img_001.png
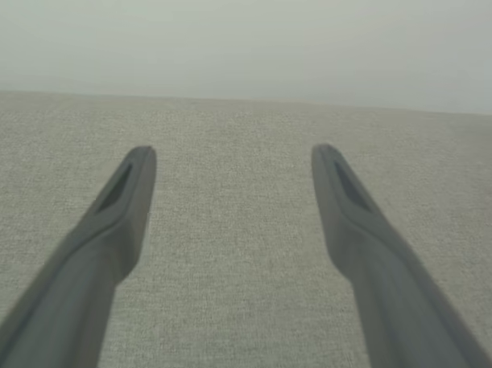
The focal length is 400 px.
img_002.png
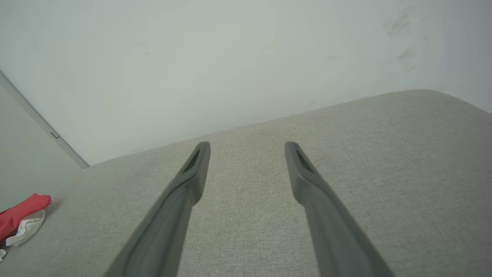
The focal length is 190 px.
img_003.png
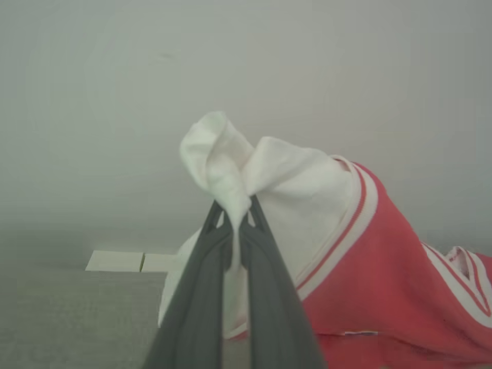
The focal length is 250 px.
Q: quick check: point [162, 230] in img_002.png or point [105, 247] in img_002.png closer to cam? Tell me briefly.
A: Point [162, 230] in img_002.png is closer.
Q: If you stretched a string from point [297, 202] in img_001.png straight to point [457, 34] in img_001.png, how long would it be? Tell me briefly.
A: Close to 507 mm.
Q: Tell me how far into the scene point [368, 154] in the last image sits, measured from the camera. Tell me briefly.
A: Its depth is about 329 mm.
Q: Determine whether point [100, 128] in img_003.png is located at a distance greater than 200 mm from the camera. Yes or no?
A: yes
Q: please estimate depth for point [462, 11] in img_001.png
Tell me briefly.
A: Somewhere near 592 mm.
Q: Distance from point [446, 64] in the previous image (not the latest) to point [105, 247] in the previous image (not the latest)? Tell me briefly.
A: Roughly 925 mm in a straight line.
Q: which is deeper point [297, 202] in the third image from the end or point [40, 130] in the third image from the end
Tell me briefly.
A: Point [40, 130] in the third image from the end is the farther one.
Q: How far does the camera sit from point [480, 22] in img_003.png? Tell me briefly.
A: Around 234 mm.
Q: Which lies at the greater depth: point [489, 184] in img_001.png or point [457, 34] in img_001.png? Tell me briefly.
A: point [457, 34] in img_001.png
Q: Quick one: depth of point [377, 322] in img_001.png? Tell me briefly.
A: The camera is 68 mm from point [377, 322] in img_001.png.
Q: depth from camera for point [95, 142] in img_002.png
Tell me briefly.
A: Roughly 843 mm from the viewpoint.
